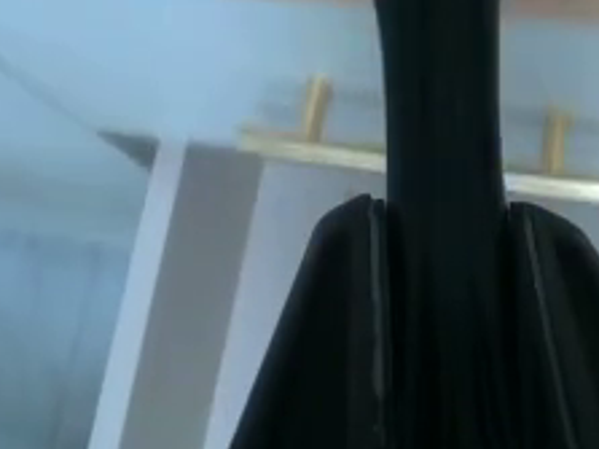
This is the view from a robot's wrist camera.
(1) What's the depth of the point at <122, 418> in this frame?
(a) 1503 mm (b) 1028 mm (c) 480 mm (d) 702 mm
Solution: (c)
(2) Work out whether the point at <22, 186> or the point at <84, 356> is the more distant one.
(a) the point at <84, 356> (b) the point at <22, 186>
Solution: (a)
(3) Between the point at <565, 92> and the point at <205, 159>, what's closest to the camera?
(a) the point at <565, 92> (b) the point at <205, 159>
Solution: (a)
(4) Please determine whether the point at <159, 211> is closer to the camera than the point at <20, 240>.
(a) Yes (b) No
Solution: (a)
